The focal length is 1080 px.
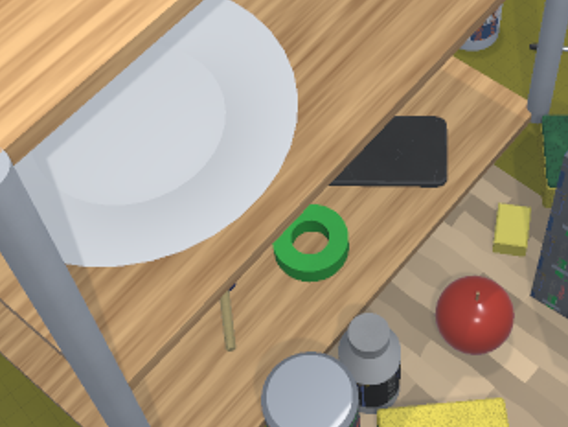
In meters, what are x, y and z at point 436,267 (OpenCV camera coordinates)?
(0.129, 0.046, 0.917)

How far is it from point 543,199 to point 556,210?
0.16 m

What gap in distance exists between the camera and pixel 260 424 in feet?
2.79

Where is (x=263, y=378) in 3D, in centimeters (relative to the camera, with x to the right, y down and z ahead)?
(-1.6, 12.9, 86.8)

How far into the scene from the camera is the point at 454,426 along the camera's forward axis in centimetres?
81.4

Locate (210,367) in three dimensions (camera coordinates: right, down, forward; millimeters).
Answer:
(-58, 121, 876)

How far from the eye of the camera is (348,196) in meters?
0.94

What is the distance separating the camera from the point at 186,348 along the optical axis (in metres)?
0.89

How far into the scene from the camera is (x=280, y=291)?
2.967ft

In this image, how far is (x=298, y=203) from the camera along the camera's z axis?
669 millimetres

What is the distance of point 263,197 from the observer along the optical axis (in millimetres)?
673

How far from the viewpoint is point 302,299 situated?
89.9cm

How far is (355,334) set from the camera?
0.78 meters
